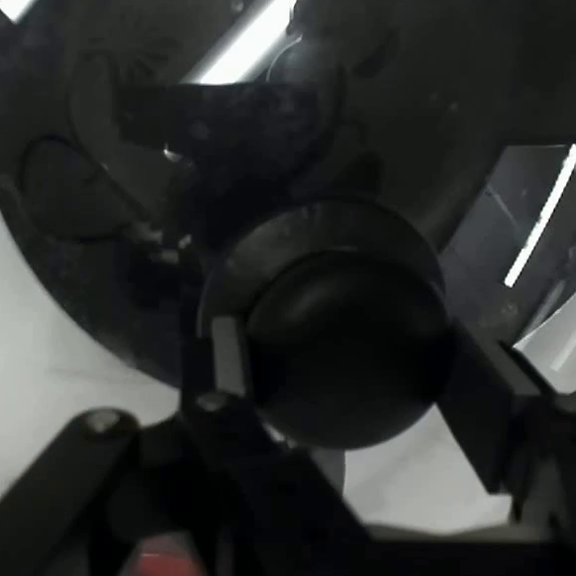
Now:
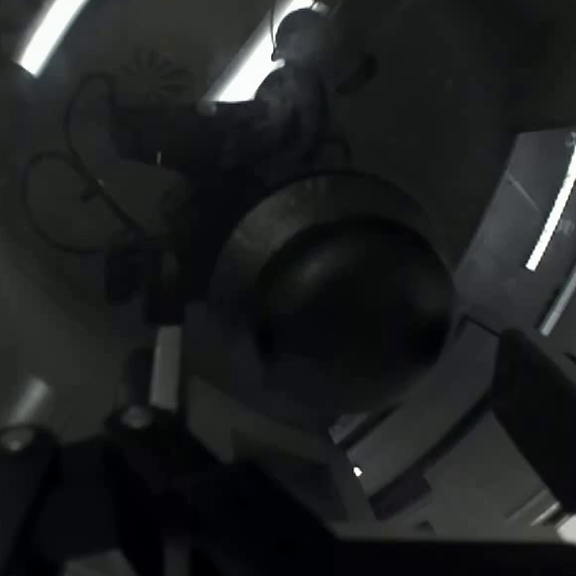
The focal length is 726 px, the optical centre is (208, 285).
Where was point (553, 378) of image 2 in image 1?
on the gripper
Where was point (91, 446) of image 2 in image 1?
on the gripper
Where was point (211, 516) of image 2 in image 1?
on the gripper
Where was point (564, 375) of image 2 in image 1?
on the gripper
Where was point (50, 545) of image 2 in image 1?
on the gripper
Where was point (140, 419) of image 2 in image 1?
on the gripper
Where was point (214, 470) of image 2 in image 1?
on the gripper
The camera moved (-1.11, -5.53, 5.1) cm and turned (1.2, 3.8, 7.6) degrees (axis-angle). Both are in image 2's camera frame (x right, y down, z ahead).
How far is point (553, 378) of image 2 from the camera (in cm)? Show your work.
In image 1: it moves with the camera, so can't triangulate
Depth ≈ 14.1 cm
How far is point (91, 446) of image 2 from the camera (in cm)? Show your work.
In image 1: it moves with the camera, so can't triangulate
Depth ≈ 12.1 cm
